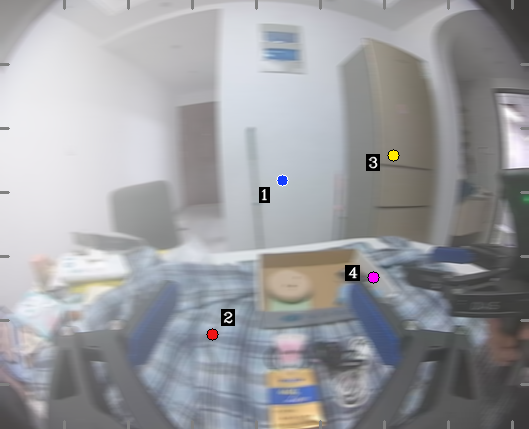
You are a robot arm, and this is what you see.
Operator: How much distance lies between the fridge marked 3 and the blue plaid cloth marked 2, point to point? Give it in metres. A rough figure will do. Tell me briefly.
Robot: 1.22 meters or so.
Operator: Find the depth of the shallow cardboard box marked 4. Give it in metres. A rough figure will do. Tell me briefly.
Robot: Close to 0.37 meters.
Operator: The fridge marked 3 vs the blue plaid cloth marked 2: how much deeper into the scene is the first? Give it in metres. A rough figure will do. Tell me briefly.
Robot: 0.69 meters.
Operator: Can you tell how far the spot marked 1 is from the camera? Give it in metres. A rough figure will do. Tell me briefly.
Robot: 1.47 meters, roughly.
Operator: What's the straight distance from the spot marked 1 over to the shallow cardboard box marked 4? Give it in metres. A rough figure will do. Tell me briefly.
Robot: Straight line: 1.18 meters.
